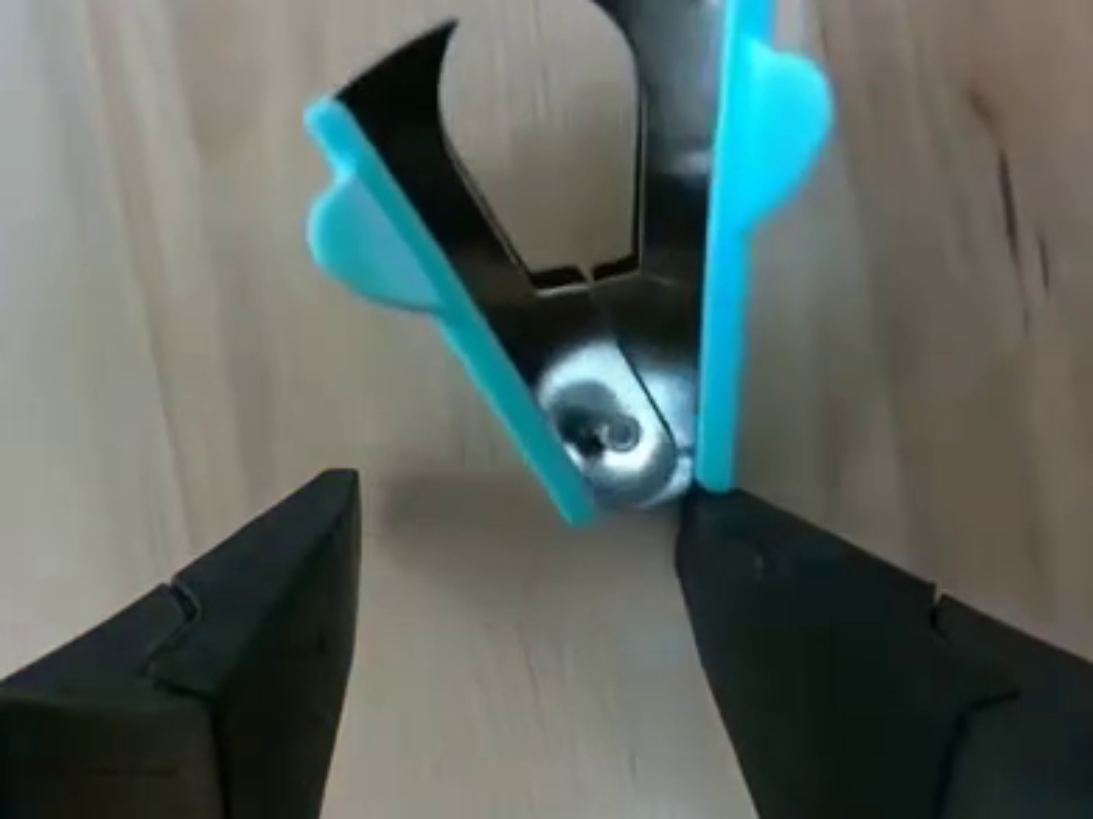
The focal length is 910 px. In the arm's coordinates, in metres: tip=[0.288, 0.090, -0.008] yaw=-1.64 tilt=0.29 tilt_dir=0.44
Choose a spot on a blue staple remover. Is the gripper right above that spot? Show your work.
Blue staple remover: pixel (662, 323)
Spot straight below the gripper: (527, 529)
Offset right in the image ≈ 0.014 m
Offset up in the image ≈ 0.025 m
Image right, in the arm's axes = (cos(yaw), sin(yaw)) = (cos(-1.64), sin(-1.64)) = (-0.069, -0.998)
Image up, in the arm's axes = (-sin(yaw), cos(yaw)) = (0.998, -0.069)
Move = offset right * image right + offset up * image up = 0.014 * (-0.069, -0.998) + 0.025 * (0.998, -0.069) = (0.024, -0.016) m
New position = tip + move = (0.288, 0.090) + (0.024, -0.016) = (0.312, 0.074) m
Length of the move = sqrt(0.024^2 + (-0.016)^2) = 0.029 m
Lined up (within 0.02 m)? 0.029 >= 0.02, so no
